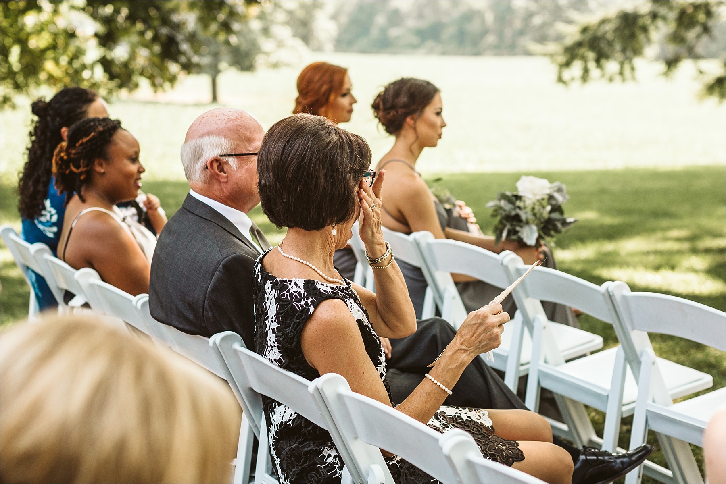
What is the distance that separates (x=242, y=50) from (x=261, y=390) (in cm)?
3540

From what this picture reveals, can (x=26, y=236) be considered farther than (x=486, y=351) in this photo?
Yes

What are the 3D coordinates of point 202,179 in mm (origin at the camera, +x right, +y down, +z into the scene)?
(-659, -259, 2734)

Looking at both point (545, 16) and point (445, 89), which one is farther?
point (545, 16)

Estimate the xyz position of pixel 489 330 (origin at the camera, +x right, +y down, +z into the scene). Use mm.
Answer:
(405, 283, 2133)

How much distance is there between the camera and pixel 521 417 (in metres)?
2.50

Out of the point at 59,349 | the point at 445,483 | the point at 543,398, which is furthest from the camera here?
the point at 543,398

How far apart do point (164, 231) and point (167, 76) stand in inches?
334

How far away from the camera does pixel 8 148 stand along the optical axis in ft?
56.8

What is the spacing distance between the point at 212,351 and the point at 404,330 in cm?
71

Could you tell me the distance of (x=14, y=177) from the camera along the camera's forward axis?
13461mm

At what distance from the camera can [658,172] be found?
1581 cm

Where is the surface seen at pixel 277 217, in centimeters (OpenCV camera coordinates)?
(-28, -8, 220)

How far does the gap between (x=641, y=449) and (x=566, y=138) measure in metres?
21.4

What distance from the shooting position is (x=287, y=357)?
82.2 inches

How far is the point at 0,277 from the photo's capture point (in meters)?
7.05

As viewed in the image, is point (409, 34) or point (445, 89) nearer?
point (445, 89)

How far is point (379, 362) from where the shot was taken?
224cm

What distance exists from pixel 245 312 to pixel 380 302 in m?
0.50

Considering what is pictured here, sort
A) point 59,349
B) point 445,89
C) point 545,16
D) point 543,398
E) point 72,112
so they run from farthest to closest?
point 545,16, point 445,89, point 72,112, point 543,398, point 59,349

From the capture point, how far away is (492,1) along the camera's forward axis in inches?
1583

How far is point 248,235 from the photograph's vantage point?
270 cm

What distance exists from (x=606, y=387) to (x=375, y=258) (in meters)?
1.25
